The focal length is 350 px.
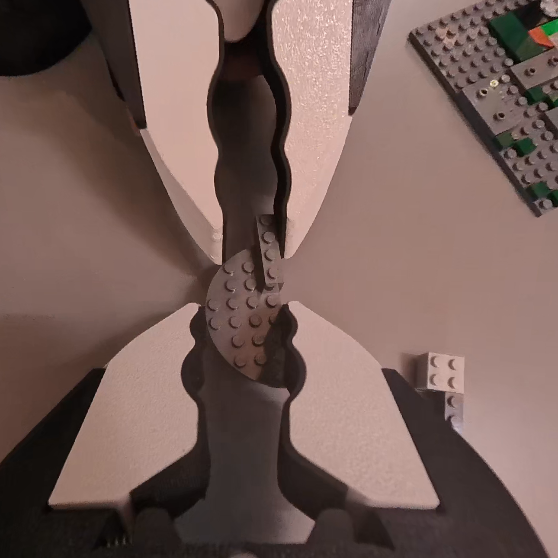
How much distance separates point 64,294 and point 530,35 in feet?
0.957

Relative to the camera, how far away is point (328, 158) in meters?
0.137

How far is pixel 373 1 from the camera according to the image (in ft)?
0.417

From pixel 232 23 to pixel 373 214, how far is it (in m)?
0.103

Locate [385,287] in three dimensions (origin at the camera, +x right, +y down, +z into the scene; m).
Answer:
(0.051, 0.006, 0.181)

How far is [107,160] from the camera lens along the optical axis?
0.612 ft

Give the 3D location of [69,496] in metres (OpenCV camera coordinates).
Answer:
(-0.038, 0.039, 0.054)

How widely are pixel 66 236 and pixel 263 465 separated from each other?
0.146 meters

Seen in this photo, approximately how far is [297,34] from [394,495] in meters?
0.133

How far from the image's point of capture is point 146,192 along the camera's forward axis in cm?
18.3

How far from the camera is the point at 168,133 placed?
0.405 ft

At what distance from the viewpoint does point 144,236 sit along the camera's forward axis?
0.175m

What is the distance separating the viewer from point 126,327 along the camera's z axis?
0.517 ft

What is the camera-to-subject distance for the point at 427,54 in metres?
0.228

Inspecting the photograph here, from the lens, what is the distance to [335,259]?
183mm

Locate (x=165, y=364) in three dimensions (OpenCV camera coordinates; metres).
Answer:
(-0.031, 0.024, 0.090)
